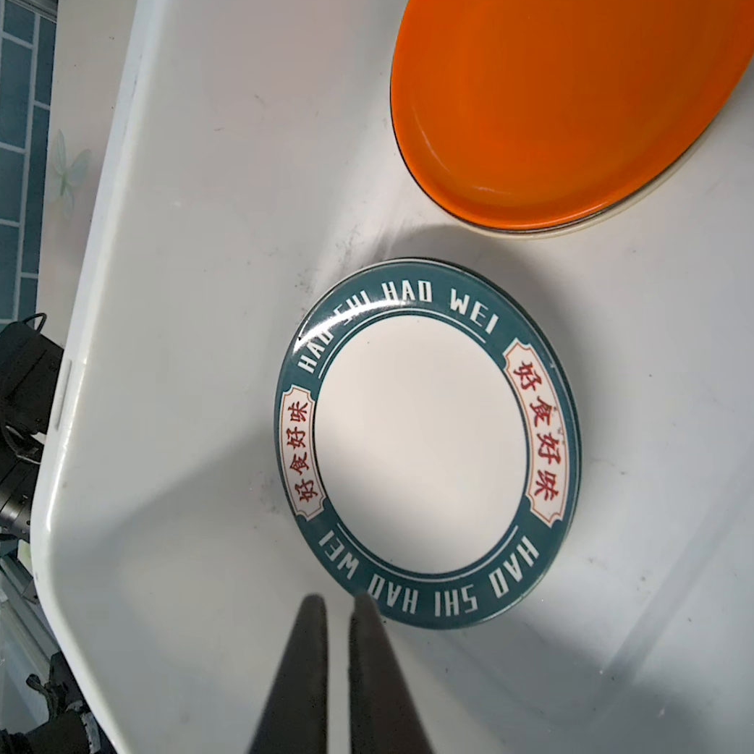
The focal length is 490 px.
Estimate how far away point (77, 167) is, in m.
0.571
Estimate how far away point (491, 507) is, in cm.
25.2
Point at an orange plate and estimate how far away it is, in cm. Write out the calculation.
Position in the image: (590, 7)
Endpoints: (394, 58), (750, 58)
Apparent size = 750 − 394 = 356 px
True size ≈ 14.7 cm
Distance = focal length × true size / apparent size = 490 × 14.7 / 356 = 20.2 cm
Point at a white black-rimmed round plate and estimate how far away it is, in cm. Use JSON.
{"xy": [426, 420], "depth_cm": 27.6}
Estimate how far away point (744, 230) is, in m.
0.189
